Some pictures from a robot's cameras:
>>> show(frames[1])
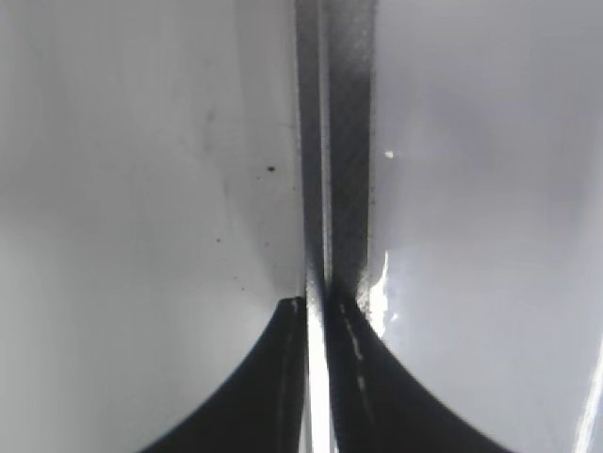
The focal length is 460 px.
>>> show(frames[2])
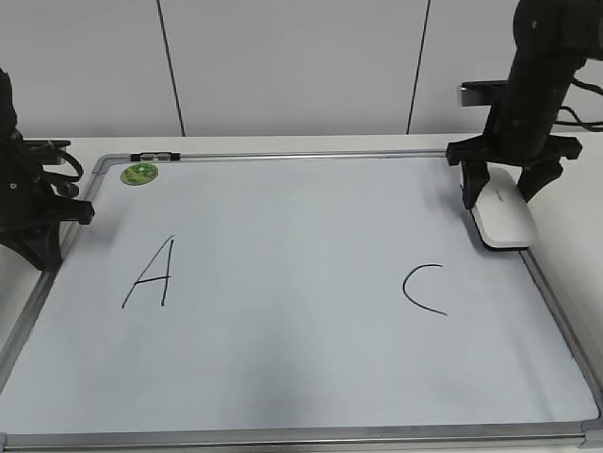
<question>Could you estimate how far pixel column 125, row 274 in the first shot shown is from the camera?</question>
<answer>12.0 cm</answer>
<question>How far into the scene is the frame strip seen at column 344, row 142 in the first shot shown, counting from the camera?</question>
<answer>10.6 cm</answer>
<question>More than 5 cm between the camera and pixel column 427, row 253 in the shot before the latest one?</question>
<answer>Yes</answer>
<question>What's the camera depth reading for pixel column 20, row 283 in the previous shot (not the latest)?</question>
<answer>11.9 cm</answer>
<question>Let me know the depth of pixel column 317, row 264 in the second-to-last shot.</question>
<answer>11.8 cm</answer>
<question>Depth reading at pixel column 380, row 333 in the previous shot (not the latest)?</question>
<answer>12.6 cm</answer>
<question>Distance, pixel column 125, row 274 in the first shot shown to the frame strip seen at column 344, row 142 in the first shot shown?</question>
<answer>6.6 cm</answer>
